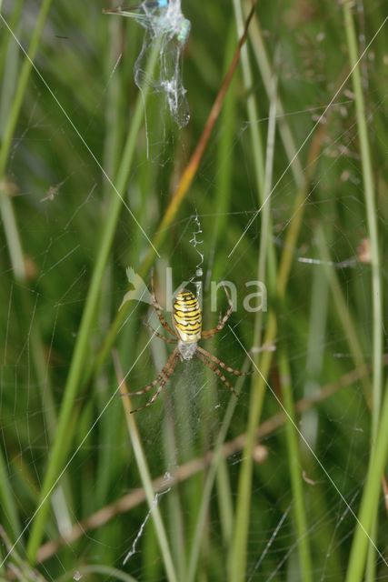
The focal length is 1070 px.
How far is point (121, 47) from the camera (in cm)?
29.8
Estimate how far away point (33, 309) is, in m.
0.29
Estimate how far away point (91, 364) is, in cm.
27.0
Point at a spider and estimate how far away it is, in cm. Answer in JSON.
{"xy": [186, 341], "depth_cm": 27.9}
